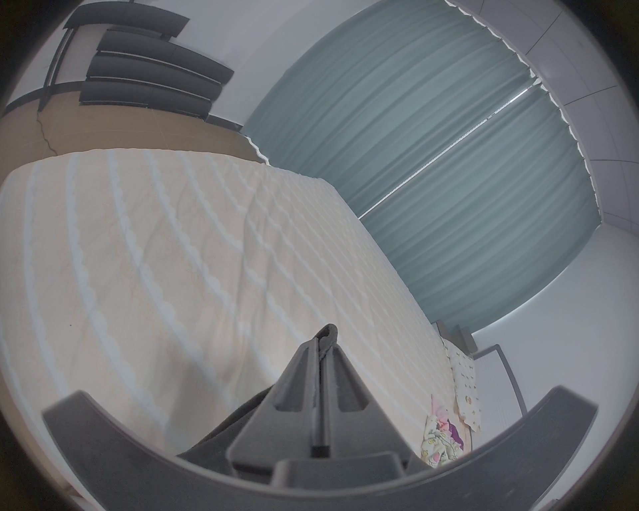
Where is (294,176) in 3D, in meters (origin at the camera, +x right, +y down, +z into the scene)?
(-0.107, -0.355, 0.732)

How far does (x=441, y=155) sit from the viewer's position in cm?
105.5

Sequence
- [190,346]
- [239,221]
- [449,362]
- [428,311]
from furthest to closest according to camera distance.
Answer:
[428,311] → [449,362] → [239,221] → [190,346]

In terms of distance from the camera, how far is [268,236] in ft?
1.225

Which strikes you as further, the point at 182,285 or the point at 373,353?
the point at 373,353

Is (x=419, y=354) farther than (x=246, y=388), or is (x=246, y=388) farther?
(x=419, y=354)

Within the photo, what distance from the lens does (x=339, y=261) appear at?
1.844 ft

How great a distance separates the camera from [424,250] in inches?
52.62

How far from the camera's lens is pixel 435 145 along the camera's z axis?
105.0 cm

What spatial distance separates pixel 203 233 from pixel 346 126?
156.2 centimetres

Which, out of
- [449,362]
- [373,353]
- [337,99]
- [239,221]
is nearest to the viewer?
[239,221]

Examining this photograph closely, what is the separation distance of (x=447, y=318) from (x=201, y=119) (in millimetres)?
3159

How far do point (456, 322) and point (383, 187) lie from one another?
150.8 centimetres

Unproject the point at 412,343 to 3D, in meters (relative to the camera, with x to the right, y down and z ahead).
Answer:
(0.411, 0.387, 0.649)

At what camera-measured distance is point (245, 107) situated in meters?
1.396

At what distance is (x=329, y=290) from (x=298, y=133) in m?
1.658

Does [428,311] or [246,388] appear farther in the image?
[428,311]

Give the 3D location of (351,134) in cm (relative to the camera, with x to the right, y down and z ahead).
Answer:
(28.5, -104.7, 129.3)

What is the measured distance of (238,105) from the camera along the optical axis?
133.6cm

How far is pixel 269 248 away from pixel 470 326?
6.803ft

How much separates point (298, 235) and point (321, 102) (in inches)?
62.54

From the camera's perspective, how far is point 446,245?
1.246m

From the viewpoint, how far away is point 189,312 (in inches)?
6.98
